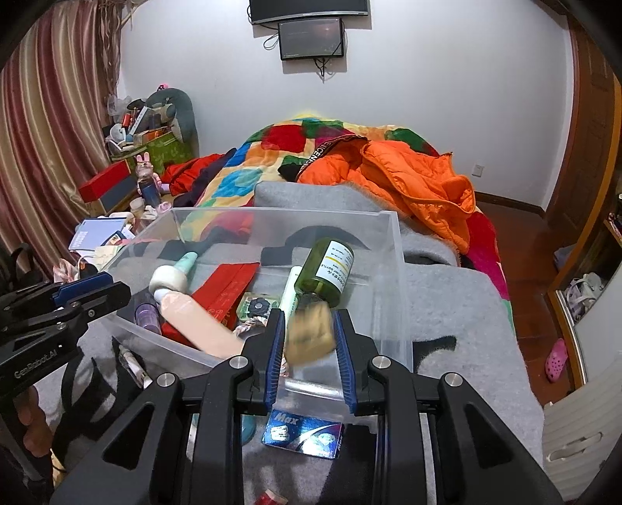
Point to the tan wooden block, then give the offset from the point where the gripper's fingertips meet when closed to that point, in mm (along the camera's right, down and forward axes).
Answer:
[311, 330], offset (1, -1, -17)

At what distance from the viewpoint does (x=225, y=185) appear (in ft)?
2.126

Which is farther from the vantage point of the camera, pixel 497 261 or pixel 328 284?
pixel 497 261

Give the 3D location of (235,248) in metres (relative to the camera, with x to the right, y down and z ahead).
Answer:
(-0.080, -0.010, 0.263)

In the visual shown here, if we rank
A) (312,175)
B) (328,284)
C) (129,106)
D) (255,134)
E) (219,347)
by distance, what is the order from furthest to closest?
(129,106)
(255,134)
(312,175)
(328,284)
(219,347)

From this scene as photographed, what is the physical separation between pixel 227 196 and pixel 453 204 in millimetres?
533

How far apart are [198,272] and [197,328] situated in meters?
0.133

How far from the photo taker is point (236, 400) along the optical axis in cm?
6.1

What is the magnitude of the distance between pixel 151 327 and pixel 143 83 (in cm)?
227.1

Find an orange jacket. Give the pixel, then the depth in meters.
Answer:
(397, 175), 0.380 meters

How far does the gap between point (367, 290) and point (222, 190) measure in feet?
1.798

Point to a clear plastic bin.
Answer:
(393, 249)

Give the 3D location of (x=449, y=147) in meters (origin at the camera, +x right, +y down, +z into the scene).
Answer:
(1.040, -0.800, 1.386)

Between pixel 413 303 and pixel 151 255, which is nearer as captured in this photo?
pixel 413 303

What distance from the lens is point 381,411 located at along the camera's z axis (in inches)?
2.33

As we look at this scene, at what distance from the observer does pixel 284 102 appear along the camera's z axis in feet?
4.610

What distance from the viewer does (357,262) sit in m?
0.237

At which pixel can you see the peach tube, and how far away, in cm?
(194,323), 15.9 cm

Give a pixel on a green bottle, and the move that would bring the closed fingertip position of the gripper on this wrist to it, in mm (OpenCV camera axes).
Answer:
[327, 272], offset (15, -25, 61)

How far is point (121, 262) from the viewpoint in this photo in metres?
0.189

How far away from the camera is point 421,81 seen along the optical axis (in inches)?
43.86

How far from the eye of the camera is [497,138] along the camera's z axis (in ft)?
3.920
